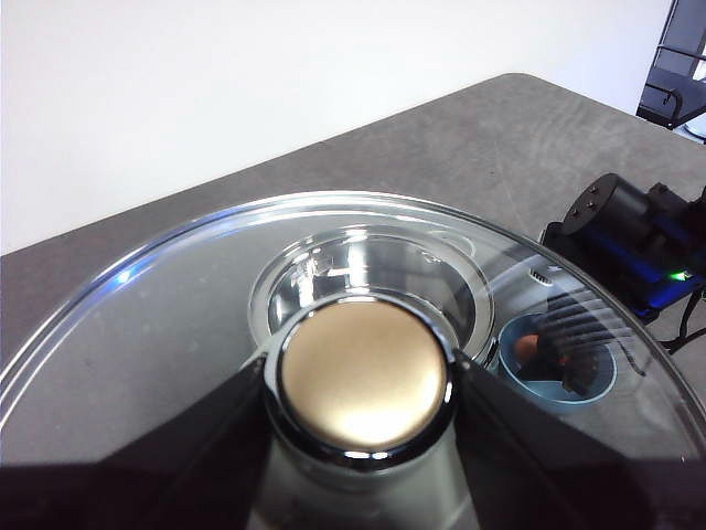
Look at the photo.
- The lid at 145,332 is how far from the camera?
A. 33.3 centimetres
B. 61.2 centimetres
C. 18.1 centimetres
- C
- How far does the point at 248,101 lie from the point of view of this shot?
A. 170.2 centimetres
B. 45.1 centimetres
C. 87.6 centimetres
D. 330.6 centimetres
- C
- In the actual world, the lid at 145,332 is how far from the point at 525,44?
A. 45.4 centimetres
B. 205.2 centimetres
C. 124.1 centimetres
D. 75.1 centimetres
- C
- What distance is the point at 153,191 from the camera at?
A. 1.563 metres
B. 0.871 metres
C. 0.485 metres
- B
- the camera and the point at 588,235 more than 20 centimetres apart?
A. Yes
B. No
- A
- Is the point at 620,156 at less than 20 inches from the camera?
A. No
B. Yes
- A
